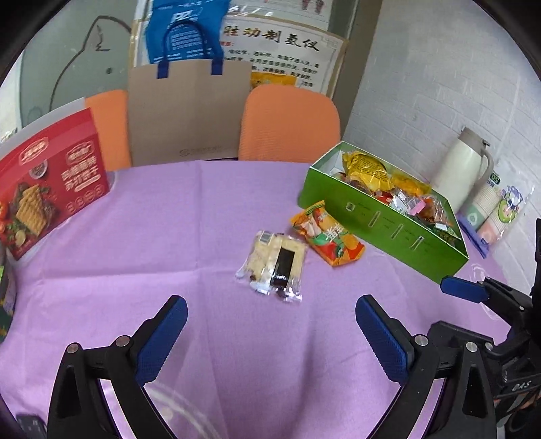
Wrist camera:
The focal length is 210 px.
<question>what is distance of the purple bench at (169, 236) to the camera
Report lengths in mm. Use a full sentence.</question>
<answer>The camera is separated from the purple bench at (169, 236) by 229 mm.</answer>
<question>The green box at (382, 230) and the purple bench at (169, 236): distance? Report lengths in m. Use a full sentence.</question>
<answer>As the crow flies, the green box at (382, 230) to the purple bench at (169, 236) is 0.277 m.</answer>
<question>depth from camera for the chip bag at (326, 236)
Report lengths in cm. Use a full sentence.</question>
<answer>The z-distance from the camera to the chip bag at (326, 236) is 24.4 cm.</answer>
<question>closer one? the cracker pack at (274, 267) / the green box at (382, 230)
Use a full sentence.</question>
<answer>From the camera's viewpoint, the closer of the cracker pack at (274, 267) and the green box at (382, 230) is the cracker pack.</answer>
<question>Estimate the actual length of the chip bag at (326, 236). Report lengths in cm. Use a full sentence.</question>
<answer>The actual length of the chip bag at (326, 236) is close to 9.1 cm.</answer>
